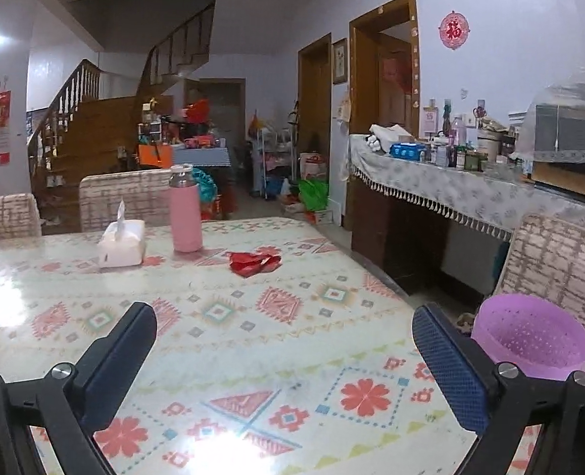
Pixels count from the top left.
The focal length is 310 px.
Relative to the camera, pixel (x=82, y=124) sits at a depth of 3.30 m.
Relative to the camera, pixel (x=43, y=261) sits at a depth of 0.53 m.
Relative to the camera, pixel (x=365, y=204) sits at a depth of 1.81 m.
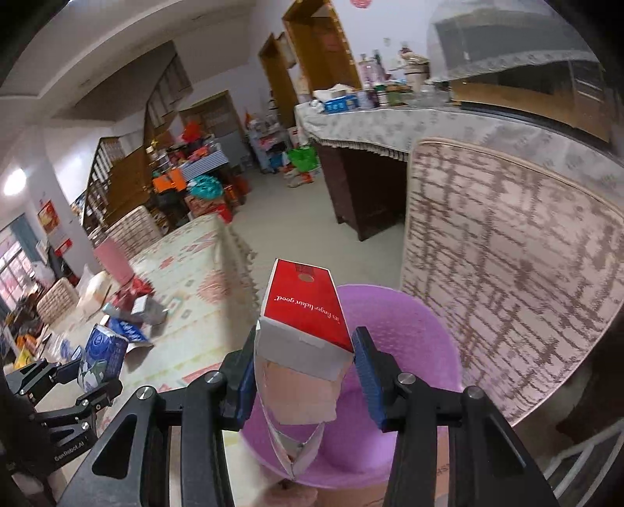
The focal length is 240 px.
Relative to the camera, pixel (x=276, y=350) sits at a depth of 0.09 m.
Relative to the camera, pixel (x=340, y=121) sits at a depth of 1.03 m.
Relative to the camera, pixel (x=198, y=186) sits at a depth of 2.34 m.
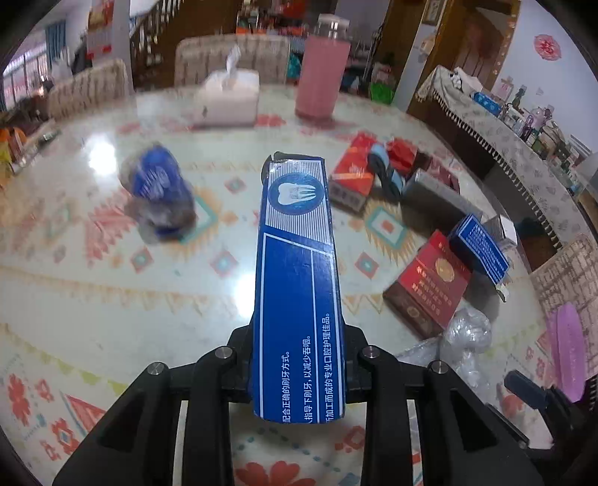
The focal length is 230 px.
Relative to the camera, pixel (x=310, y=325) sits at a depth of 0.08 m.
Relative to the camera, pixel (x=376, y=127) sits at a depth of 0.37 m.
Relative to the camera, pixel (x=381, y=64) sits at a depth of 2.49 m.
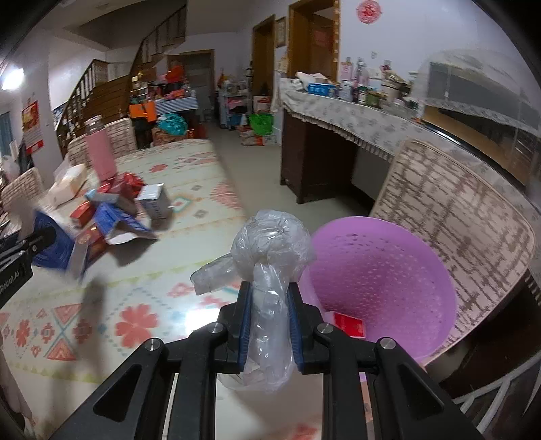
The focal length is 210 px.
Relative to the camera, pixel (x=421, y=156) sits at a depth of 0.35 m.
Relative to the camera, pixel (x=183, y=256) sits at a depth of 0.24 m.
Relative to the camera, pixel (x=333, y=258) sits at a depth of 0.30 m.
